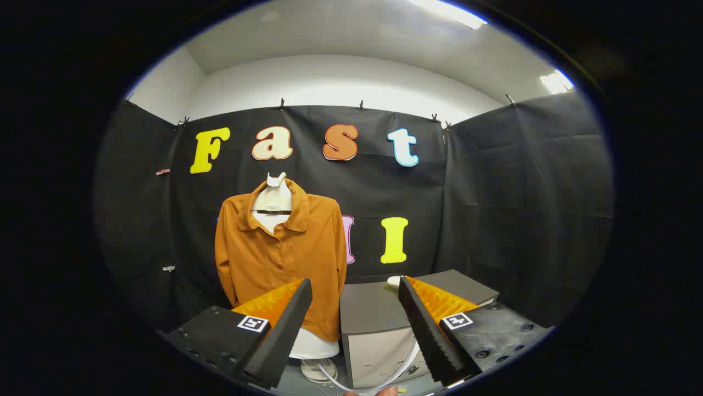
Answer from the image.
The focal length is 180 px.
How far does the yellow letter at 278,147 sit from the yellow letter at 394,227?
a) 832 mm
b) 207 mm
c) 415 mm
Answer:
a) 832 mm
